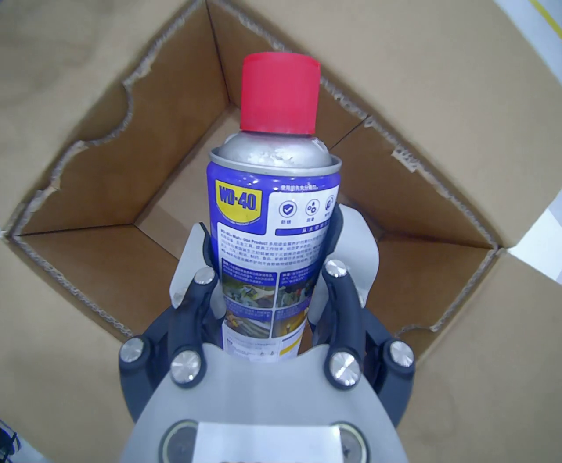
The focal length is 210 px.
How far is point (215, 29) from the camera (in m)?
0.17
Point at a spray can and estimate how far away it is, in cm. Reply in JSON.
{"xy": [272, 197], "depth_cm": 7.7}
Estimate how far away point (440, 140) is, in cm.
13.8
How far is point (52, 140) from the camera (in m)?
0.13
